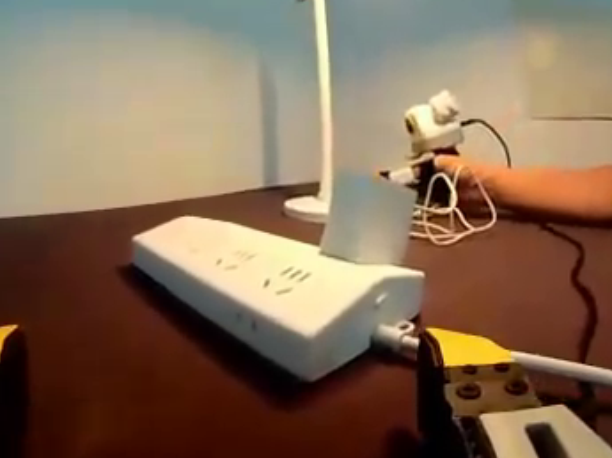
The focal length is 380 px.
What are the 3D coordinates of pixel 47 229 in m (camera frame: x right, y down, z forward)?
(-0.314, 0.013, 0.385)

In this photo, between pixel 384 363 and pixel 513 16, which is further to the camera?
pixel 513 16

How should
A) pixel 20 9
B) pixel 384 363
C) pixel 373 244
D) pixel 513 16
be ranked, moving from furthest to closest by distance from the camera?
pixel 513 16 → pixel 20 9 → pixel 373 244 → pixel 384 363

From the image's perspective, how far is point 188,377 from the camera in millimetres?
155

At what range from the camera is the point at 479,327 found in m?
0.191

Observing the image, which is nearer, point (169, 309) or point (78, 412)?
point (78, 412)

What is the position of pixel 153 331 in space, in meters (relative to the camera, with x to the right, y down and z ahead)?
(-0.081, 0.060, 0.192)

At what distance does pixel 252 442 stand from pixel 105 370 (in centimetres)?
8.0

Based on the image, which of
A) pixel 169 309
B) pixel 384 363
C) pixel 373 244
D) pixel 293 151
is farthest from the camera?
pixel 293 151

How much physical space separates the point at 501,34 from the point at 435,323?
2.313 feet

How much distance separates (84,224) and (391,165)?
70.4cm

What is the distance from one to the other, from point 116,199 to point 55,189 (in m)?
0.108

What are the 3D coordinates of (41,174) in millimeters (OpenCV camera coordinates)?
(-399, -70, 466)

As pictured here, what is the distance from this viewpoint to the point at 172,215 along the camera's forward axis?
50.1cm

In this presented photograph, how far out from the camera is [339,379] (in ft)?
0.520

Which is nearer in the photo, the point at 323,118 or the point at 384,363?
the point at 384,363

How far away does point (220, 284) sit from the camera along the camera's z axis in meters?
0.198

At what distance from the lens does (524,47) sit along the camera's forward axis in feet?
1.998

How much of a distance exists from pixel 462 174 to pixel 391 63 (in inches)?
19.01

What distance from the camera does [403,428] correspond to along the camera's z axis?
12.3 cm

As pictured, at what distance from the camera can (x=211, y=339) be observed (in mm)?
191

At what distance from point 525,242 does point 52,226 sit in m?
0.558

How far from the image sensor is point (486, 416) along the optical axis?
6.9 cm
